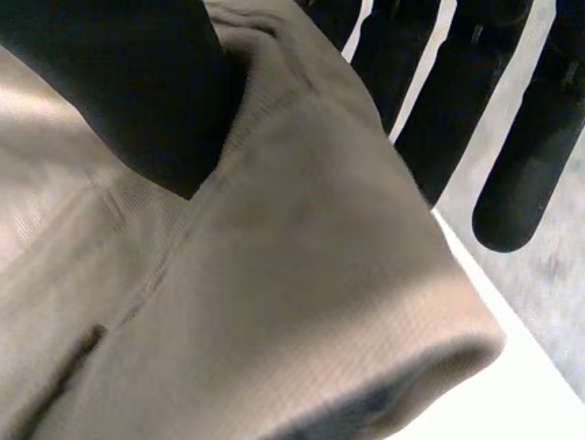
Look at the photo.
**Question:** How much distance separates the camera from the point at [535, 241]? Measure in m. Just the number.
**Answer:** 0.620

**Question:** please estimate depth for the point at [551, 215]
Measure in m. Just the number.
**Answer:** 0.607

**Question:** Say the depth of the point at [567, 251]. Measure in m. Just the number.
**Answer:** 0.596

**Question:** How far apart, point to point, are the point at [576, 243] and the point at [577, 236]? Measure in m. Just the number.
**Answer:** 0.008

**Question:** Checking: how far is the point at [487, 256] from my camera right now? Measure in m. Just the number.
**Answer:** 0.658

